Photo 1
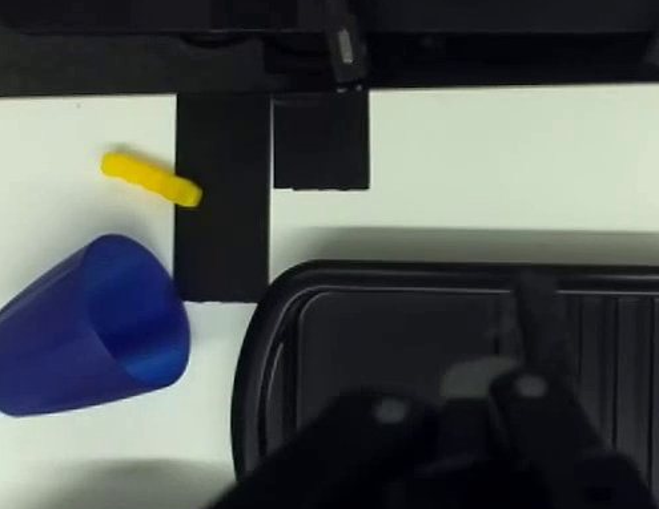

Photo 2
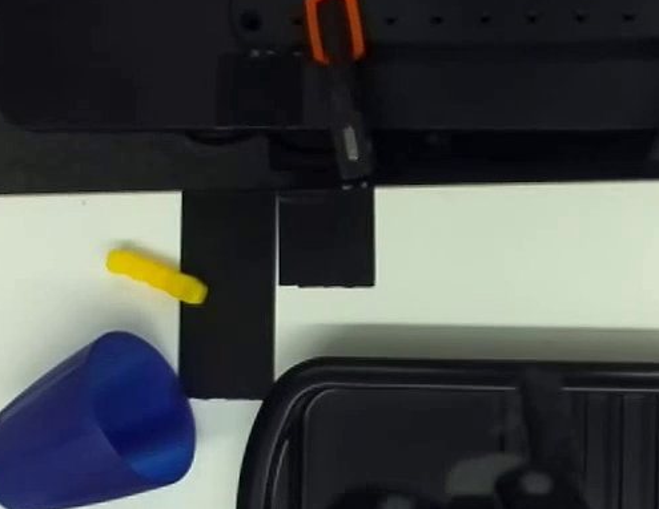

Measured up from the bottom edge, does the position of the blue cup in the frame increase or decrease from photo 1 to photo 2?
decrease

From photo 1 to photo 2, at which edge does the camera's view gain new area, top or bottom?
top

